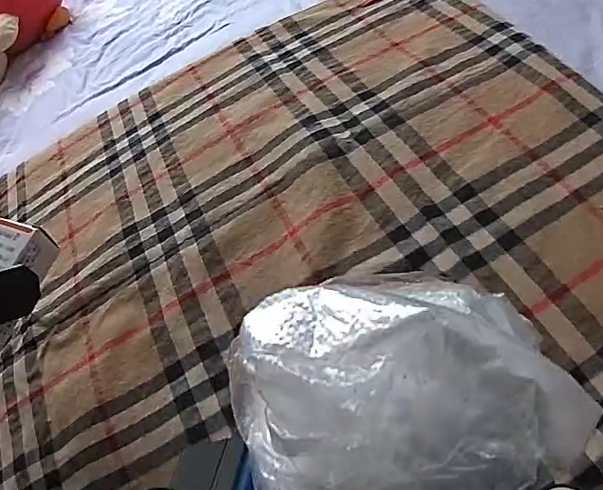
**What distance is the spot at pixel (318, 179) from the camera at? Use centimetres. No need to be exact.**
Seen from the camera, the spot at pixel (318, 179) lies at a depth of 24cm.

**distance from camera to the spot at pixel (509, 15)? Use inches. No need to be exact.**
The z-distance from the camera to the spot at pixel (509, 15) is 27in.

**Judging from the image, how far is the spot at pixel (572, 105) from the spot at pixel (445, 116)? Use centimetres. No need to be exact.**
As the crow flies, the spot at pixel (572, 105) to the spot at pixel (445, 116) is 6cm.

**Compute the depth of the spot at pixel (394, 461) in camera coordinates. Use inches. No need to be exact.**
The spot at pixel (394, 461) appears at a camera distance of 3in.

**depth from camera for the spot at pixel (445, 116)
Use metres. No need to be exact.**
From the lens, the spot at pixel (445, 116) is about 0.25m away.

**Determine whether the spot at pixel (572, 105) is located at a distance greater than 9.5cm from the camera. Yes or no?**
Yes

